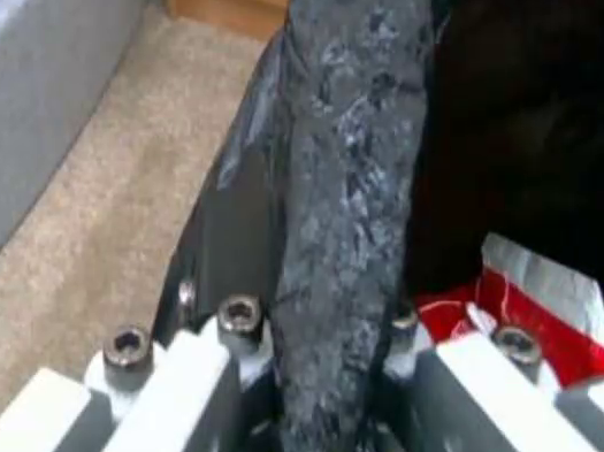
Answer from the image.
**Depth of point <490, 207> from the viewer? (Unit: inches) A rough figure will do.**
Looks like 10 in.

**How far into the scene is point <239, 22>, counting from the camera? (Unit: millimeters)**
Point <239, 22> sits about 778 mm away.

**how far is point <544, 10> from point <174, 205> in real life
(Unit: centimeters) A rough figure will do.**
I'd say 49 cm.

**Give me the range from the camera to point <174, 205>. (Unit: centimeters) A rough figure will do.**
Estimated at 61 cm.

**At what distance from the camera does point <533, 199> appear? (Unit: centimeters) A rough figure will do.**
Somewhere near 25 cm.

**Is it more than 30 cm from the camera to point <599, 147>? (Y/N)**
N

